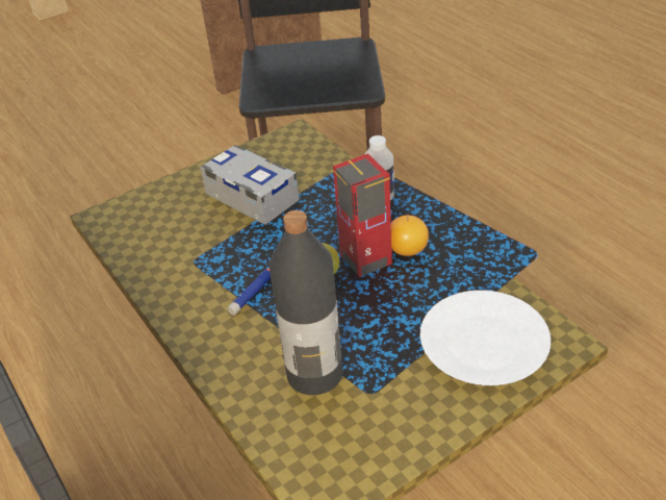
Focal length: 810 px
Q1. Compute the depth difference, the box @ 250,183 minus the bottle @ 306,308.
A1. 0.43 m

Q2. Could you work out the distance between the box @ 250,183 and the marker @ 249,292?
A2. 0.25 m

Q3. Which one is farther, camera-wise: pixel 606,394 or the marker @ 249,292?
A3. Pixel 606,394

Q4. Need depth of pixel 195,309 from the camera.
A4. 1.39 m

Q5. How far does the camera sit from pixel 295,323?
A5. 1.13 m

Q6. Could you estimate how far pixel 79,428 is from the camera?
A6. 2.12 m

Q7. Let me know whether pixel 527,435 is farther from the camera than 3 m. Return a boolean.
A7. False

